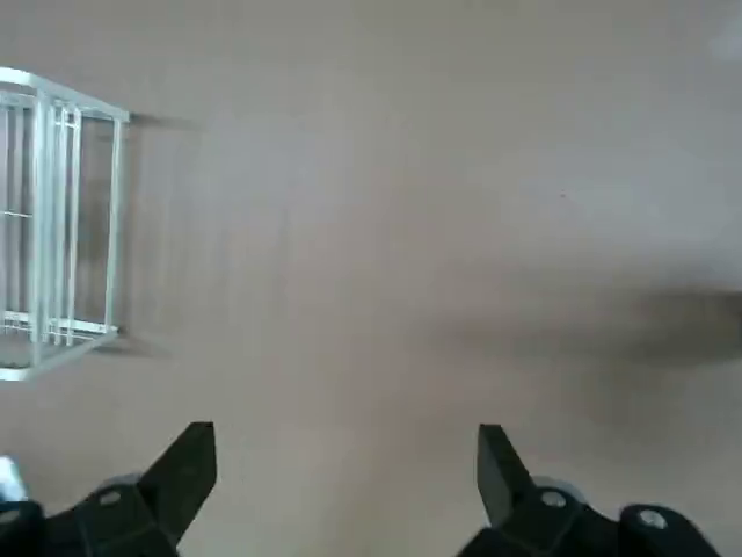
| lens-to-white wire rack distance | 59.3 cm |
